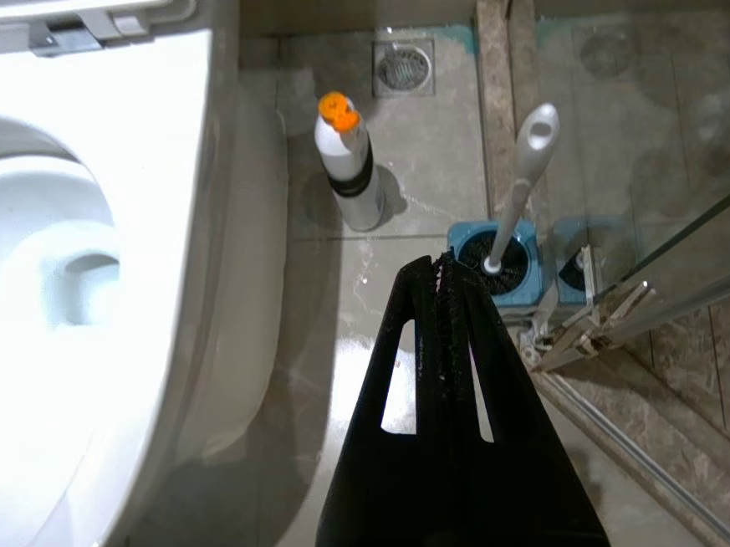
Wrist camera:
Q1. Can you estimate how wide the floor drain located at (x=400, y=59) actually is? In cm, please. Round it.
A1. I'd put it at 9 cm.

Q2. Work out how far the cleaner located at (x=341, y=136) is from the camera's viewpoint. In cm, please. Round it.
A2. It's about 57 cm away.

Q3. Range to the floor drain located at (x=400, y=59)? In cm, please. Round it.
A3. That's 85 cm.

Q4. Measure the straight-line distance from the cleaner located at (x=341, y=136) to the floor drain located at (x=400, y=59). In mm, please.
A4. About 362 mm apart.

